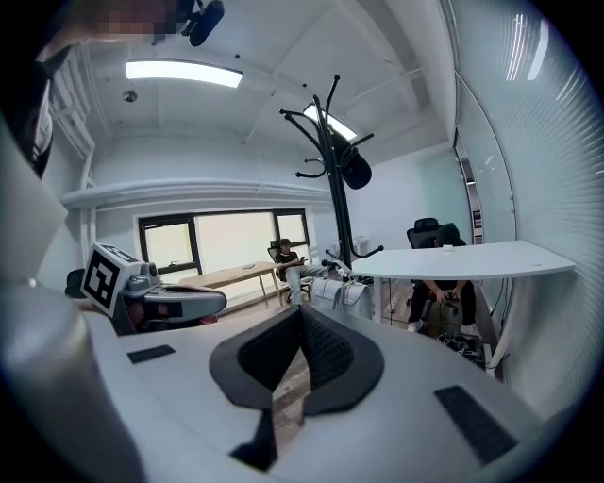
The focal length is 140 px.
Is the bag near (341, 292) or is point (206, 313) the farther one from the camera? The bag near (341, 292) is the farther one.
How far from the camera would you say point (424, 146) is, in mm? Approximately 2244 mm.
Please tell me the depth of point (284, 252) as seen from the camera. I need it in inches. Around 111.4 in.
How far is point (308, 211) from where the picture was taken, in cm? Looks like 360.4 cm.
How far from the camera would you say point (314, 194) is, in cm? Point (314, 194) sits about 333.8 cm away.
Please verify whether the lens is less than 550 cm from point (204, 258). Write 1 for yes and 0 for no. 1
